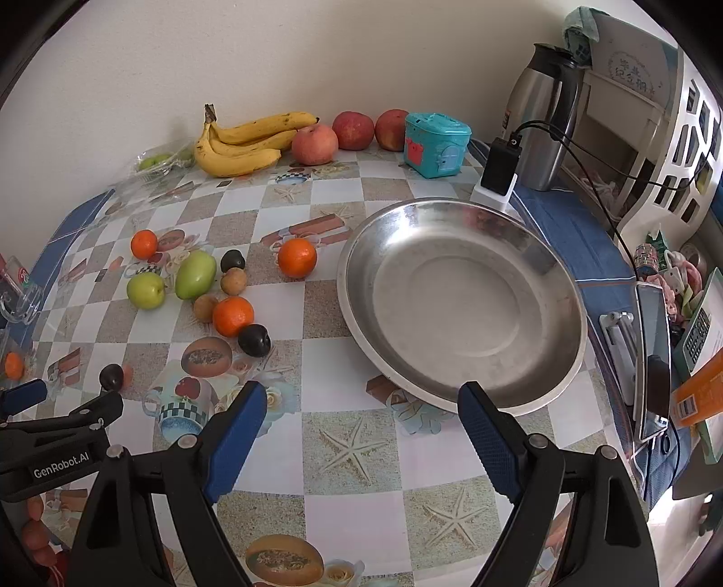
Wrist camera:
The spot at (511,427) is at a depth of 7.5 cm.
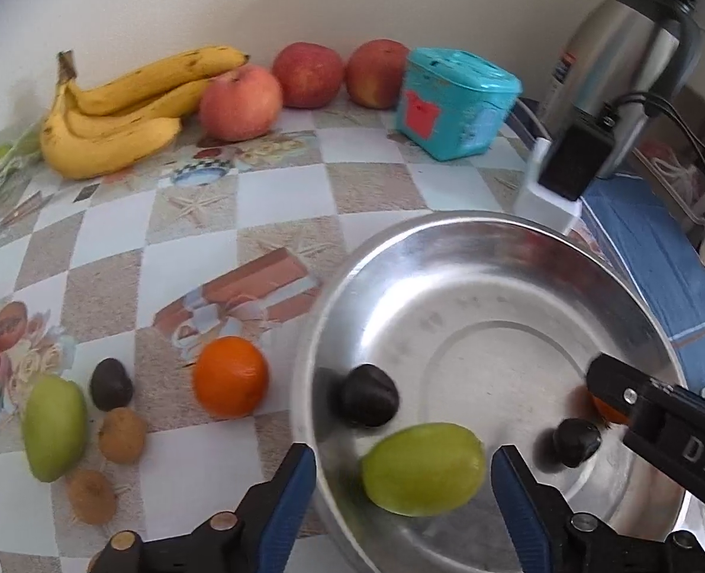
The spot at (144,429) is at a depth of 14.1 cm.
